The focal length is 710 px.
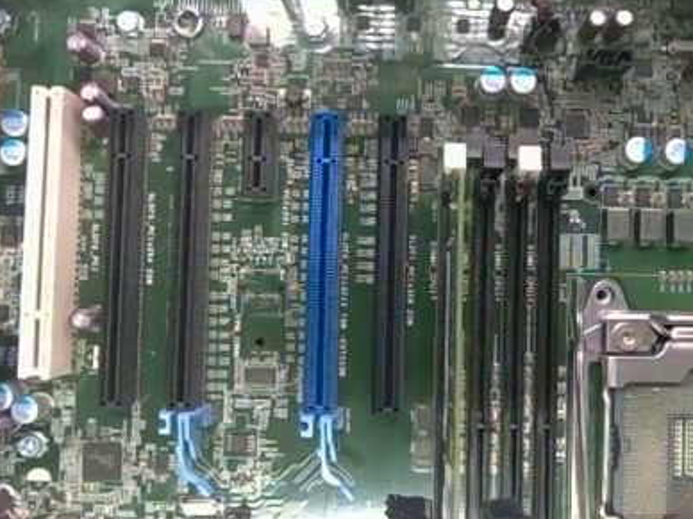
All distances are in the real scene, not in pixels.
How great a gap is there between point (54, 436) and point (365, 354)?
10.0cm

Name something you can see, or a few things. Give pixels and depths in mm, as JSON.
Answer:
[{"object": "ram", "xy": [461, 323], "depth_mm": 218}, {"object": "processor socket", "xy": [692, 439], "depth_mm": 209}]

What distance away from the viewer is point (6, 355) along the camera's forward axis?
22.5 cm

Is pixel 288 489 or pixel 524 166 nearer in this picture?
pixel 524 166

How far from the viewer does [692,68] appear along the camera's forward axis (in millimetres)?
210

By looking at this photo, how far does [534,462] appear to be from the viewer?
0.21 meters

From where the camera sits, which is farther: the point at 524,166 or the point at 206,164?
the point at 206,164

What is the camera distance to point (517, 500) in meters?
0.21

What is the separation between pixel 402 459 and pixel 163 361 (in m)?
0.08

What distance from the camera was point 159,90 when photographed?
9.06 inches

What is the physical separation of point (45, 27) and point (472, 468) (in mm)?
194

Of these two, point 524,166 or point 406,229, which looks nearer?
point 524,166

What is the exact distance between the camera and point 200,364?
22.3 centimetres

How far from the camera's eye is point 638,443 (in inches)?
8.26

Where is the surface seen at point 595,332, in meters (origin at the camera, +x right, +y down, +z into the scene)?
(0.078, 0.023, 0.213)

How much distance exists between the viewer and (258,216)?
0.23 metres

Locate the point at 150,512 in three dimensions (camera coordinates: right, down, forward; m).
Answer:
(-0.060, 0.079, 0.224)

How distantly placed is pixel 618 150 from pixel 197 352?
0.479 ft
